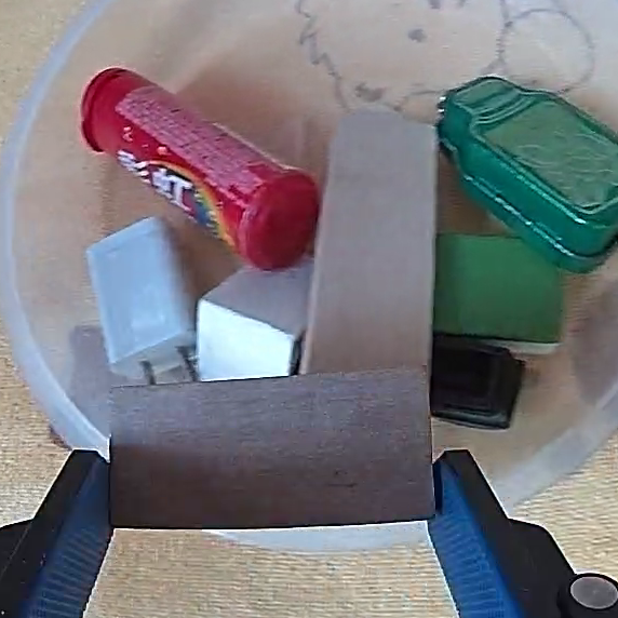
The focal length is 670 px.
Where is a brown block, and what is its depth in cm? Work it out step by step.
Location: (327, 447)
Edge pixels: (265, 378), (274, 527)
Apparent size = sqrt((274 - 265)^2 + (527 - 378)^2) = 149 px
Actual size ≈ 2.8 cm
Distance = focal length * actual size / apparent size = 670 * 2.8 / 149 = 12.6 cm
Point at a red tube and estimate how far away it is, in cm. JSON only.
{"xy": [256, 204], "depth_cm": 17.3}
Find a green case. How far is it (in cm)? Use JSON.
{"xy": [550, 170], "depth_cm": 16.1}
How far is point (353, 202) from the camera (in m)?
0.175
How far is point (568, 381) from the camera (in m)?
0.176
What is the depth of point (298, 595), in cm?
17.9
